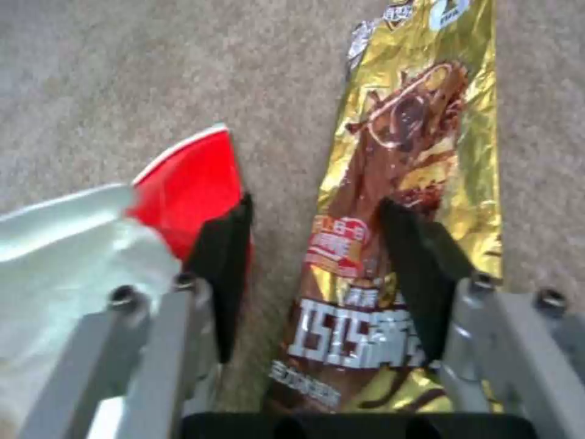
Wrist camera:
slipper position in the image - can't see any slipper
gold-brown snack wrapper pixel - column 421, row 139
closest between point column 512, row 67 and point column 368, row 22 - point column 512, row 67
